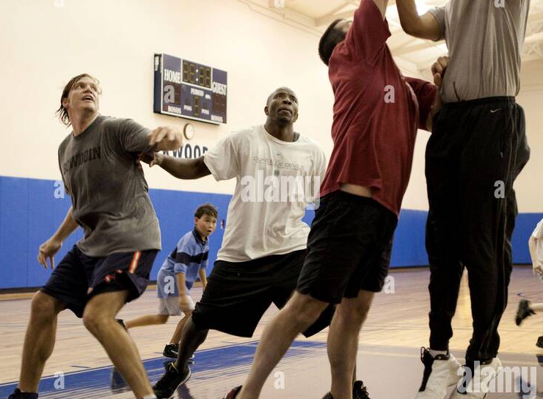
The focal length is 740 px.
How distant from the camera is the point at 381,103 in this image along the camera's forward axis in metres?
3.04

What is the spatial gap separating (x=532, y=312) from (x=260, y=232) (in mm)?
3354

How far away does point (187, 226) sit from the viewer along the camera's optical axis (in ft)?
50.0

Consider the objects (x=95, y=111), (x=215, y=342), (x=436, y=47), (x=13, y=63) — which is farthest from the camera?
(x=436, y=47)

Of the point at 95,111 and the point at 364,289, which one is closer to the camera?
the point at 364,289

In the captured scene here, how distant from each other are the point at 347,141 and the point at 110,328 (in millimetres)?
1409

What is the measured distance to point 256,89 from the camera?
17.0 m

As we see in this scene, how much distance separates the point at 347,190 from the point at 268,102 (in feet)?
5.57

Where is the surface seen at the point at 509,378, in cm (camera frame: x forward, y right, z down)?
(512, 166, 124)

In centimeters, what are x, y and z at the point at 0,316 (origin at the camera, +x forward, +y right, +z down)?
(918, -335, 145)

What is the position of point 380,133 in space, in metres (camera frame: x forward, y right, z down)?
(3.02, 0.44, -0.27)

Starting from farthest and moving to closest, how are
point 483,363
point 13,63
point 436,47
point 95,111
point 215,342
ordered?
point 436,47
point 13,63
point 215,342
point 95,111
point 483,363

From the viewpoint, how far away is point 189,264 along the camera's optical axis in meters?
6.29

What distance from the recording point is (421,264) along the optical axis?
79.0 ft

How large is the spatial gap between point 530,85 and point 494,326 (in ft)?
77.4

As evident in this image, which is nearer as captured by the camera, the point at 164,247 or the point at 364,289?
the point at 364,289

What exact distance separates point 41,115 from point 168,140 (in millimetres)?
9720

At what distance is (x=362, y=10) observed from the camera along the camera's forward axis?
3.02 metres

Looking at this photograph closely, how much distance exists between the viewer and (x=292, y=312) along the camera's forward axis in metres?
2.98

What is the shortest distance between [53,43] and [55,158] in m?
1.92

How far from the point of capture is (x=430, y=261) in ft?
10.1

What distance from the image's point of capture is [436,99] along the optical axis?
322 cm
